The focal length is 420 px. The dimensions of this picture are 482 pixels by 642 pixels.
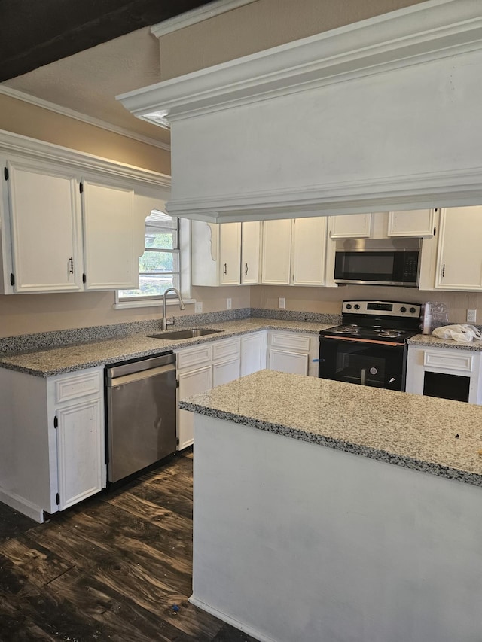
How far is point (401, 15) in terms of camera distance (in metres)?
1.18

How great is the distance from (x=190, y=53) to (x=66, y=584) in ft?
8.18

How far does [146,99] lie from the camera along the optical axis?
1668 millimetres

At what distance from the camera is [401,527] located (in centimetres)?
142

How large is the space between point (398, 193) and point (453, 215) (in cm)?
252

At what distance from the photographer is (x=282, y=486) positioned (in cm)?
165

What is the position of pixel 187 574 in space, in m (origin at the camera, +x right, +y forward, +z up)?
(-0.27, 2.15, -1.29)

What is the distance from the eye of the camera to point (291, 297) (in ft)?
15.8

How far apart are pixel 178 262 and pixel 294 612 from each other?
10.6 feet

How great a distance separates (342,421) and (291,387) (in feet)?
1.50

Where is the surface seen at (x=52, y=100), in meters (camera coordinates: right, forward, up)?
(-1.27, 2.84, 1.49)

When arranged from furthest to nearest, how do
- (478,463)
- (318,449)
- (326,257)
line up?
(326,257) → (318,449) → (478,463)

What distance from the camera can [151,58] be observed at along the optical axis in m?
2.20

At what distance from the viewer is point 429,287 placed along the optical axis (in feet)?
12.0

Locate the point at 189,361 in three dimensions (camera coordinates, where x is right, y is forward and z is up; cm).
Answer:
(-42, 340, -33)

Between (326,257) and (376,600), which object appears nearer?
(376,600)

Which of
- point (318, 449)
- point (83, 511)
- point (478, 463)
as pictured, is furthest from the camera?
point (83, 511)

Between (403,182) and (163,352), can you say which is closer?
(403,182)

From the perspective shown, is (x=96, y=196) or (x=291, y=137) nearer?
(x=291, y=137)

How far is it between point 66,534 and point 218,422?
1.39 m

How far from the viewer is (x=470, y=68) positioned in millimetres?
1200

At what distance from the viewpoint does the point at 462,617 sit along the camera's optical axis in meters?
1.34

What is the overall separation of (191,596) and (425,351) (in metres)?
2.50
